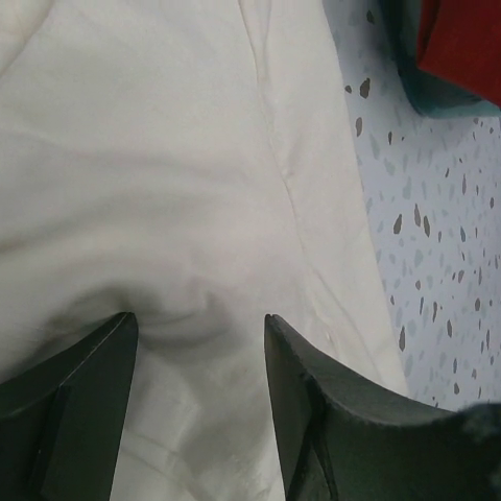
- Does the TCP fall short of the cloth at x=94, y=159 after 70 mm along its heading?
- No
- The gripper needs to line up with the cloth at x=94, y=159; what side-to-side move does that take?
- 35 mm to the left
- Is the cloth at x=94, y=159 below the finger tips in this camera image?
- No
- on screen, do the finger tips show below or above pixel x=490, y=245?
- Below
